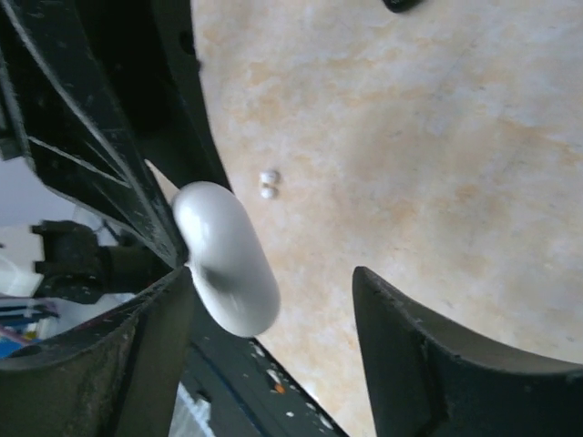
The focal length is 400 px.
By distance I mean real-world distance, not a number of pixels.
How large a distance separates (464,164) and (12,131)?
0.26 metres

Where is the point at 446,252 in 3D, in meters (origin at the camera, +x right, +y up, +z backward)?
(0.108, -0.024, -0.275)

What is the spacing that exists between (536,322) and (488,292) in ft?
0.10

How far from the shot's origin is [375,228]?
314 mm

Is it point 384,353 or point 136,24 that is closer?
point 384,353

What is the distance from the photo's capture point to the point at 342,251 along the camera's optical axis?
333 mm

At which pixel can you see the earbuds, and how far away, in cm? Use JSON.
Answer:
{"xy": [267, 191], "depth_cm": 39.1}

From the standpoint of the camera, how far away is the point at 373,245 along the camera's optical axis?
0.31m

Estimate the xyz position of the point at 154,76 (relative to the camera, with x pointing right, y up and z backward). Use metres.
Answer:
(-0.056, 0.058, -0.160)

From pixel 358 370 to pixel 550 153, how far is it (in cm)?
20.4

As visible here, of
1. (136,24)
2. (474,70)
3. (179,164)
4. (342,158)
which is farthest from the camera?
(342,158)

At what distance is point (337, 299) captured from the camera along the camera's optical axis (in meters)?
0.33

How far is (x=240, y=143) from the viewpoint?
439 millimetres

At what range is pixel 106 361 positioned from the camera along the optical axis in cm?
7.0

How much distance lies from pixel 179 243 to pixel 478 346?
0.11 m

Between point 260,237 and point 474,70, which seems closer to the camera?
point 474,70

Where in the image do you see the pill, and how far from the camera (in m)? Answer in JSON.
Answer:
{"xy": [228, 257], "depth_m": 0.143}

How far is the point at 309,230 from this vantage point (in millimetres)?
360

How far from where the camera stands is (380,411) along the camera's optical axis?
0.11 metres
